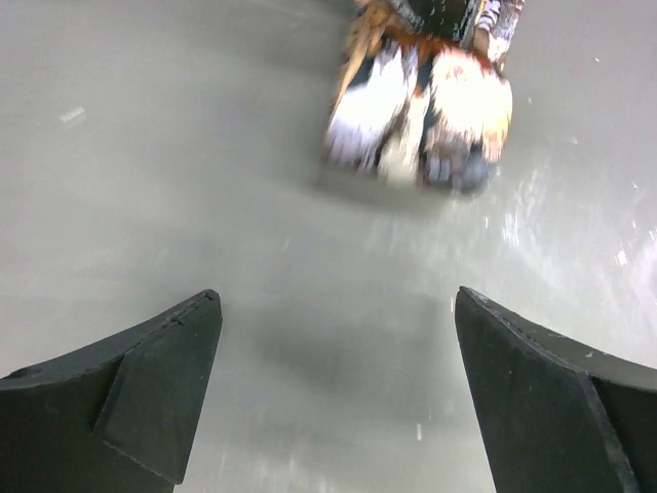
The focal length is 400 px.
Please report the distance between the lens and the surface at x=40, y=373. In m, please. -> 0.07
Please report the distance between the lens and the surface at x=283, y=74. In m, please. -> 0.17
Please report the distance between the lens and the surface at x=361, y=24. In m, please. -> 0.13
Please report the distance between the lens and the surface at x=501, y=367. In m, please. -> 0.11
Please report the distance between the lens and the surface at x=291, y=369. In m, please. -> 0.17
